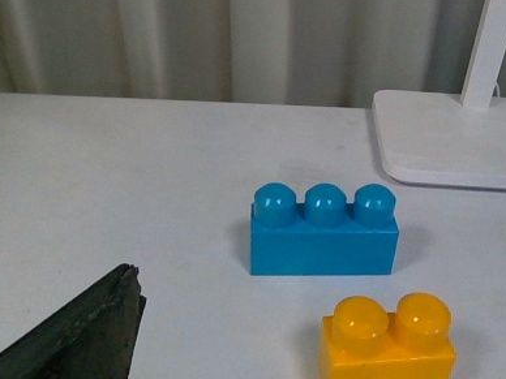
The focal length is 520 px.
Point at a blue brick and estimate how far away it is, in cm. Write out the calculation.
Position in the image: (324, 233)
Opposite edges: (251, 228), (397, 228)
Span in pixels = 397 − 251 = 146 px
Actual span ≈ 9.5 cm
Depth = focal length × actual span / span in pixels = 520 × 9.5 / 146 = 33.8 cm
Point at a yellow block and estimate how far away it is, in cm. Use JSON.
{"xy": [382, 357], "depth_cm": 25.3}
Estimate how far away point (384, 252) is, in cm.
34.6
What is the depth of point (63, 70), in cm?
62.2
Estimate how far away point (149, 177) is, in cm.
45.1
